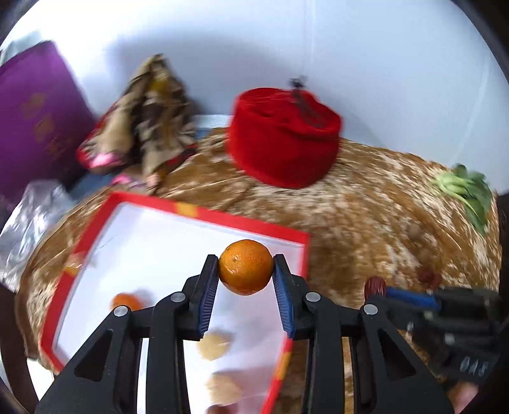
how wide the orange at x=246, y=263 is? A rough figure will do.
I'd say 31 millimetres.
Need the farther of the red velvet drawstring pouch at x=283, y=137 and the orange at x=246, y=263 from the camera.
My answer is the red velvet drawstring pouch.
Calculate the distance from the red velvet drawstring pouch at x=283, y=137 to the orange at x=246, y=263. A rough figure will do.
Roughly 160 millimetres in a straight line.
